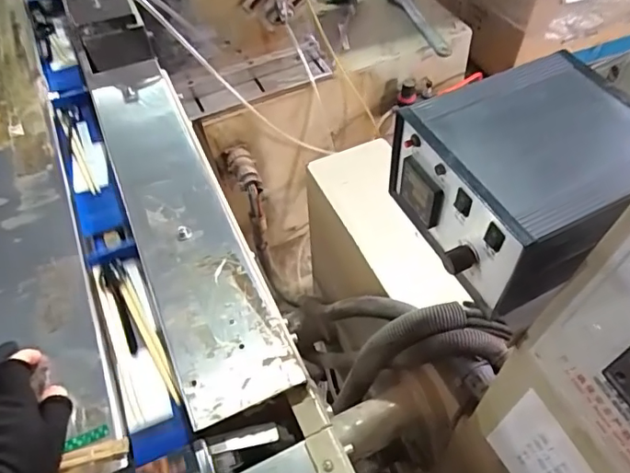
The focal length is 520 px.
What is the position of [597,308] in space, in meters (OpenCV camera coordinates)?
(0.192, 0.049, 0.345)

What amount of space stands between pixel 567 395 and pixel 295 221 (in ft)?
3.210

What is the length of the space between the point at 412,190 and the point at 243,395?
0.245 metres

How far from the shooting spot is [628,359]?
325mm

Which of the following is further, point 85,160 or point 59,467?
point 85,160

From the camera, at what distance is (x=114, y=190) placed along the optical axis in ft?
2.245

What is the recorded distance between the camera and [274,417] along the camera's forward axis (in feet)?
1.652

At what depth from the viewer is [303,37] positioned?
1.024 m

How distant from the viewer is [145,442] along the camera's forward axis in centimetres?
48.5

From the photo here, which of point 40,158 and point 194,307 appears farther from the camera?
point 40,158

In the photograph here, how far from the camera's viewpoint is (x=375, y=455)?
779 mm

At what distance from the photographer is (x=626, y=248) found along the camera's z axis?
31.3 cm

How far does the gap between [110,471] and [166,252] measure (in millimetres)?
227

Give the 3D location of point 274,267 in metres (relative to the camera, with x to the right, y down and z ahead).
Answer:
(-0.099, 0.075, 1.280)

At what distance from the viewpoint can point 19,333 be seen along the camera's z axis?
54.6cm

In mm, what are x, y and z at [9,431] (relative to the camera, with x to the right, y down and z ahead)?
(-253, 161, 445)

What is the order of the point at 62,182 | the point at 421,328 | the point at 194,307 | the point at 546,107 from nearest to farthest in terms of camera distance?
the point at 546,107
the point at 194,307
the point at 421,328
the point at 62,182

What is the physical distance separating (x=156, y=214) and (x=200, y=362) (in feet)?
0.661

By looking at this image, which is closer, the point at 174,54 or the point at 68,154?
the point at 68,154

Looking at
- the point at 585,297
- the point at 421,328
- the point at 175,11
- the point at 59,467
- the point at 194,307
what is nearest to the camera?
the point at 585,297

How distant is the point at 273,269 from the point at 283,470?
82.1cm

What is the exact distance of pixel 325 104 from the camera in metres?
1.070

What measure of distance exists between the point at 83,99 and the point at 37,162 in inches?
6.03
